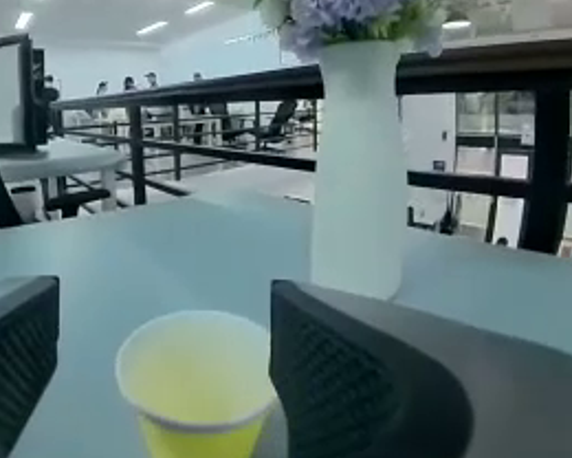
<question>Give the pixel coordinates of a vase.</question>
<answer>(x=357, y=166)</answer>
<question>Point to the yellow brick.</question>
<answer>I can't answer that: there isn't a yellow brick in the photo.</answer>
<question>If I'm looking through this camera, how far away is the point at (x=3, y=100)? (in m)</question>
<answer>~0.87 m.</answer>
